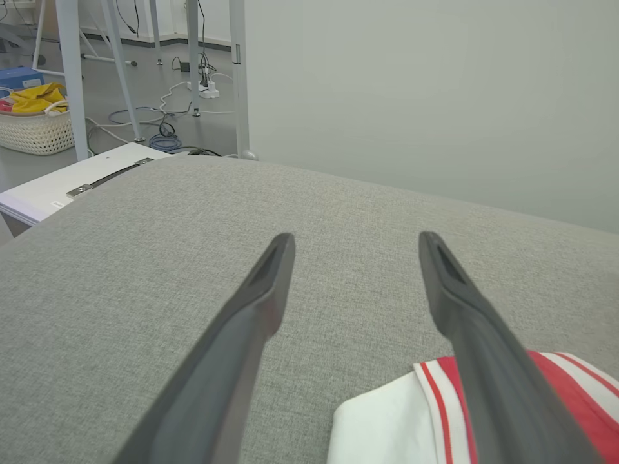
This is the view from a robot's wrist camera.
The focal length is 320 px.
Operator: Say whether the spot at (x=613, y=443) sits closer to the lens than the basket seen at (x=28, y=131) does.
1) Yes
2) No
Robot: 1) Yes
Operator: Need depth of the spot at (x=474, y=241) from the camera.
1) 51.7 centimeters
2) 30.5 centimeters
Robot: 2) 30.5 centimeters
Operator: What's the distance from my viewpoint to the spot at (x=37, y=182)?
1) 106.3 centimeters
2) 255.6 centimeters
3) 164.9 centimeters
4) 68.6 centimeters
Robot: 4) 68.6 centimeters
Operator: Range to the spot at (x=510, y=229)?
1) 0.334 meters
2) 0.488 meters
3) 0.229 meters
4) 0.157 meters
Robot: 1) 0.334 meters
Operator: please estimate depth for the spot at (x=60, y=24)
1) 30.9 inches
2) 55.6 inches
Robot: 1) 30.9 inches
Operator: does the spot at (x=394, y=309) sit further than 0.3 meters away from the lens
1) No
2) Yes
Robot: 1) No
